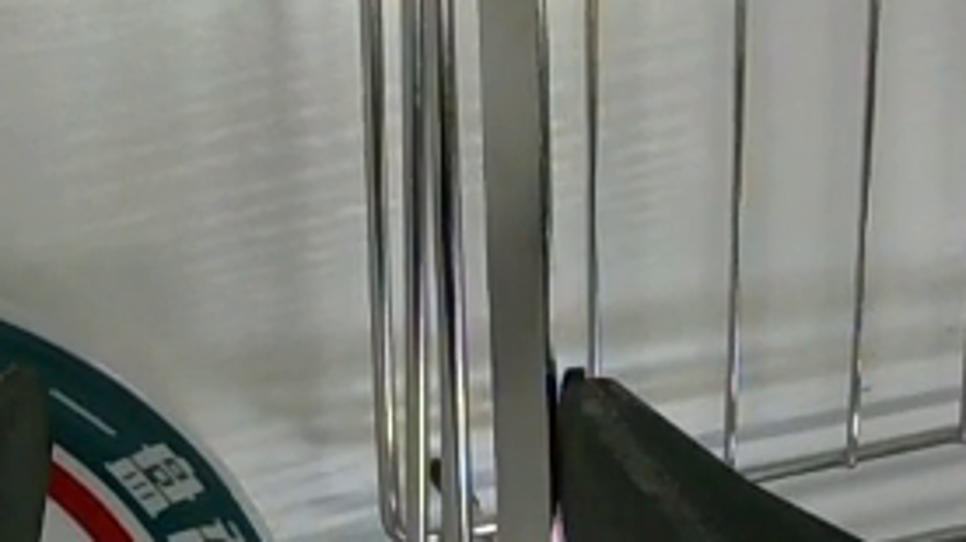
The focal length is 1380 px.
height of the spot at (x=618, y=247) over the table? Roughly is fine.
0 cm.
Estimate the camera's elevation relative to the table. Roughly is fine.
24 cm.
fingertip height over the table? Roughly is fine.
10 cm.
